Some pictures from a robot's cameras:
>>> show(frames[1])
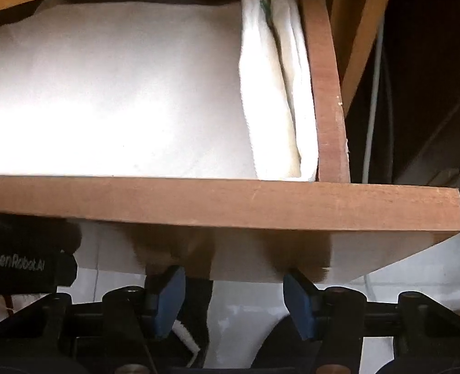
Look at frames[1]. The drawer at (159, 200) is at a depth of 10.4 cm.
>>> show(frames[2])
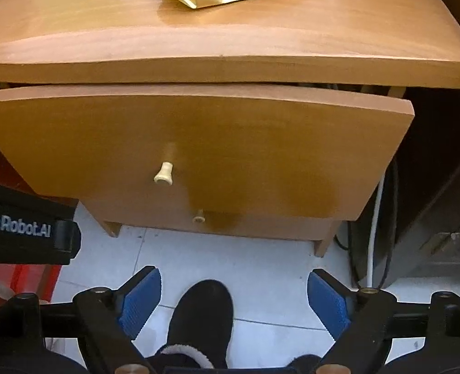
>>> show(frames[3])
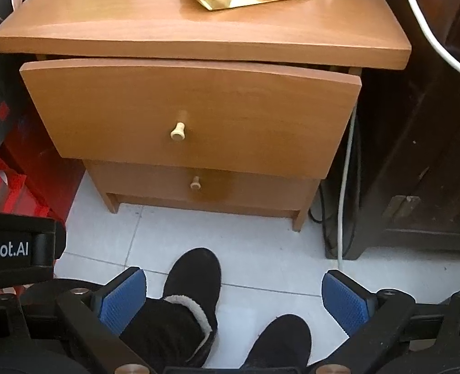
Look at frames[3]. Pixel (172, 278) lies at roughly 58.6 cm from the camera.
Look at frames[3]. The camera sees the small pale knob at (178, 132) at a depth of 36.0 cm.
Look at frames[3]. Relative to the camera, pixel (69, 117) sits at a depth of 37.2 cm.
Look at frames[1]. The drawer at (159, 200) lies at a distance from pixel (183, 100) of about 15.5 cm.
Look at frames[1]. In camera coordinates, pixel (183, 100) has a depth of 24.4 cm.
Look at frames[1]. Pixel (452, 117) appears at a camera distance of 21.1 cm.
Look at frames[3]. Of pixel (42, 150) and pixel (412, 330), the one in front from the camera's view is pixel (412, 330).
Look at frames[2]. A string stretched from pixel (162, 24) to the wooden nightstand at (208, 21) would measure 3.1 cm.
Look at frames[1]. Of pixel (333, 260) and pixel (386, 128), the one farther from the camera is pixel (386, 128).
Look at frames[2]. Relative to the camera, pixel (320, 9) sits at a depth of 20.9 cm.
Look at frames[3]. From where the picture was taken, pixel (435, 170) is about 39.8 cm away.
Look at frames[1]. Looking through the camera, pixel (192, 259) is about 14.5 cm away.
